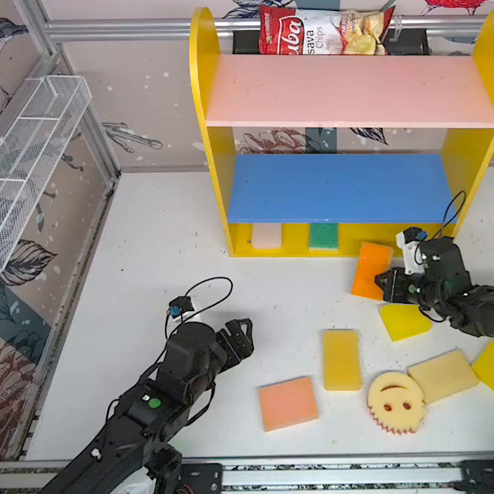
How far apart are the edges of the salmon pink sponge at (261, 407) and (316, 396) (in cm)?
10.4
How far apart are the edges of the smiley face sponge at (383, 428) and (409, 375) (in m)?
0.105
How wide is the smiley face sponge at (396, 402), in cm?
10.7
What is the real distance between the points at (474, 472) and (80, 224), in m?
1.030
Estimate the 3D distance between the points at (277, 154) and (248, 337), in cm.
59.5
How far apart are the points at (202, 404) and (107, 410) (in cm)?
16.5
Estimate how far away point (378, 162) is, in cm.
104.4
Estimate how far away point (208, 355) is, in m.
0.654
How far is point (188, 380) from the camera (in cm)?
64.7
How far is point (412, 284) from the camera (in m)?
0.823
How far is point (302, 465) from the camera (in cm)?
77.9
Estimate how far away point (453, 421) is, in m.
0.823
